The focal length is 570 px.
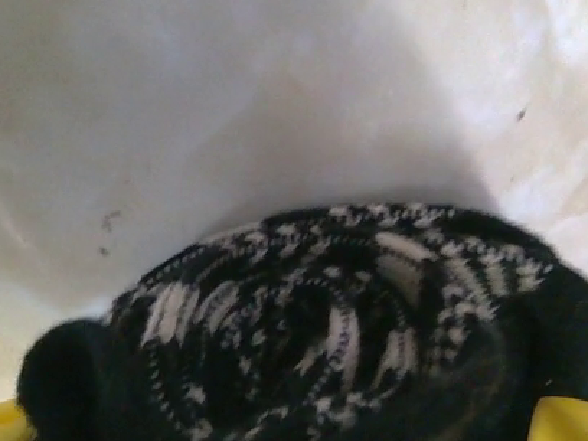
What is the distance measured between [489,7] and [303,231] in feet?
0.160

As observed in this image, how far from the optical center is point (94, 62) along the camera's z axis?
7.3 cm

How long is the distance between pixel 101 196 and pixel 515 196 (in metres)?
0.088

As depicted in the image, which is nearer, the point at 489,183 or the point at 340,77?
the point at 340,77

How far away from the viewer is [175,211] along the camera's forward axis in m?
0.091

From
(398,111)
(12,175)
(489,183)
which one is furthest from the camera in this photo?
(489,183)

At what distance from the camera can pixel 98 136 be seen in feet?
0.260

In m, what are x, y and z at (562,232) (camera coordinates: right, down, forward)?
(0.068, 0.003, 0.142)

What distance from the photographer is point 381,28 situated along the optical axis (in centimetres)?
8.7

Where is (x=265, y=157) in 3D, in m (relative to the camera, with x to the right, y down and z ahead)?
(-0.005, -0.010, 0.093)

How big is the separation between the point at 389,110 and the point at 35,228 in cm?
6.0

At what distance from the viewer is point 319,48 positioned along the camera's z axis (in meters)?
0.085

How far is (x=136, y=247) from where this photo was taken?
0.303 feet

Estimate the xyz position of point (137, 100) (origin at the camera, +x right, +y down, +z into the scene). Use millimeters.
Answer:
(-22, -17, 78)

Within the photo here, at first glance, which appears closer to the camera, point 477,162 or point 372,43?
point 372,43

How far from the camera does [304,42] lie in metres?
0.084

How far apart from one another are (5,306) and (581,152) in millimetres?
120

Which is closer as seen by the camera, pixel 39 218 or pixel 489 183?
pixel 39 218

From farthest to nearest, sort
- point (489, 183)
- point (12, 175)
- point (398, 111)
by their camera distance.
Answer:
point (489, 183), point (398, 111), point (12, 175)

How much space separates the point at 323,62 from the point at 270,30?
0.011 m

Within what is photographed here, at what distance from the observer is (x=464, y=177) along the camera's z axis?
0.115m

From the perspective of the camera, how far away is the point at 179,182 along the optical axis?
0.089 meters

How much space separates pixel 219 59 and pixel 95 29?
1.7 cm
